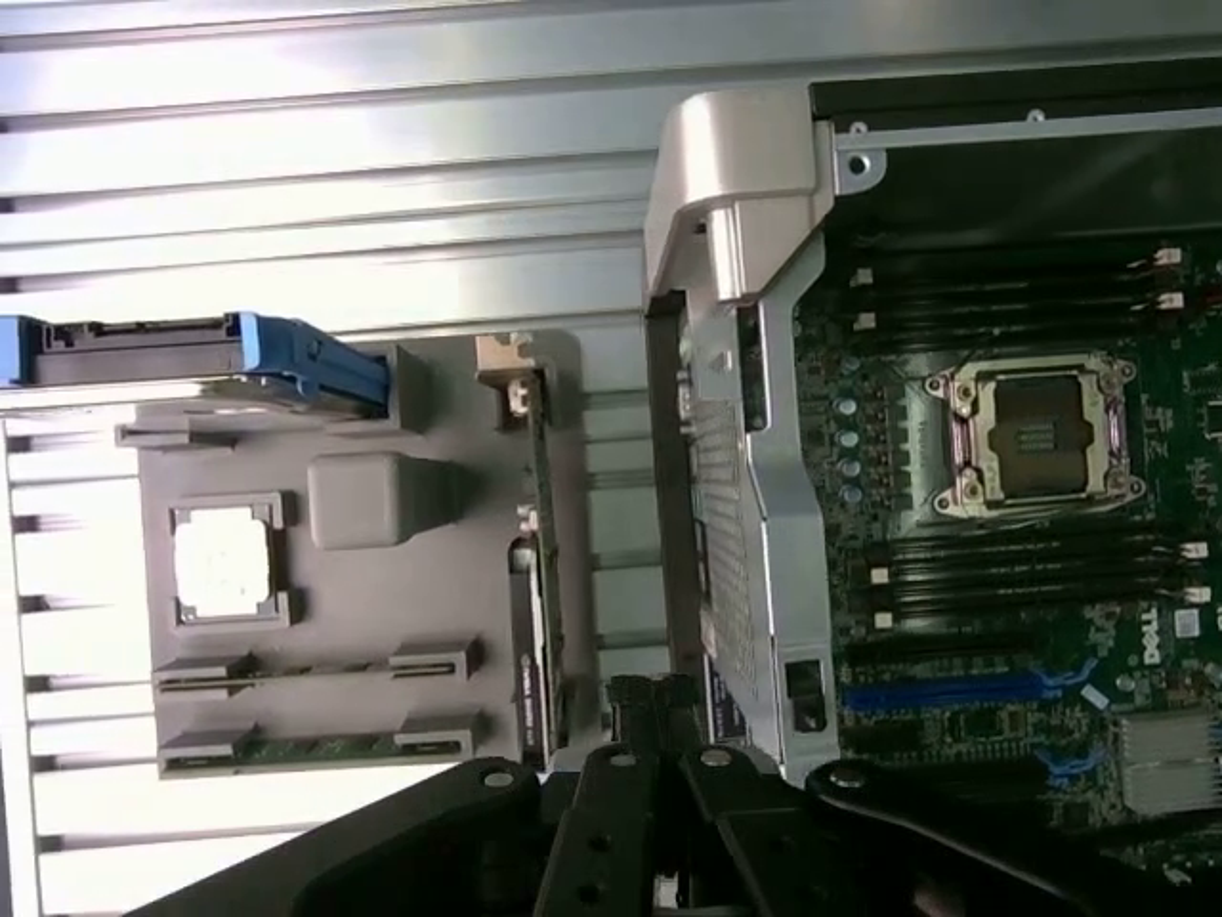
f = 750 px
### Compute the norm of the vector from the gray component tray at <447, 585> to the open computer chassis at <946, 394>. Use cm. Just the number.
25.4

